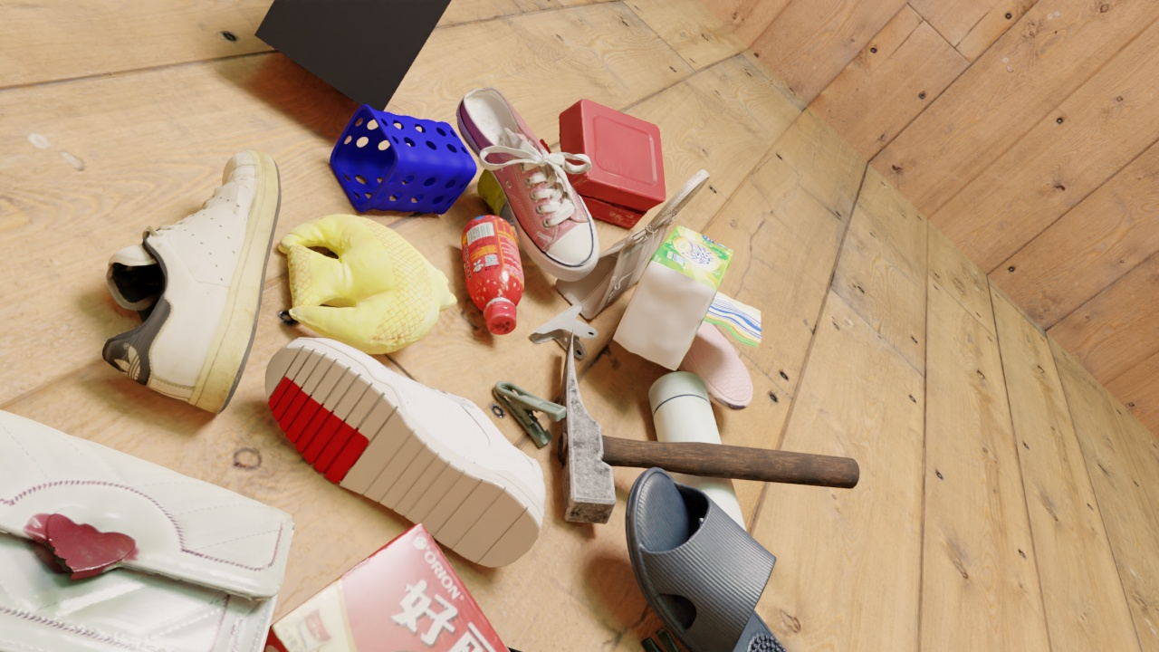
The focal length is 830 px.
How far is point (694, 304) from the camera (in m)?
0.861
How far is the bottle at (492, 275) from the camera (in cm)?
86.1
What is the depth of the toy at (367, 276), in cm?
74.4
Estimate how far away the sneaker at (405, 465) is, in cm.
64.9
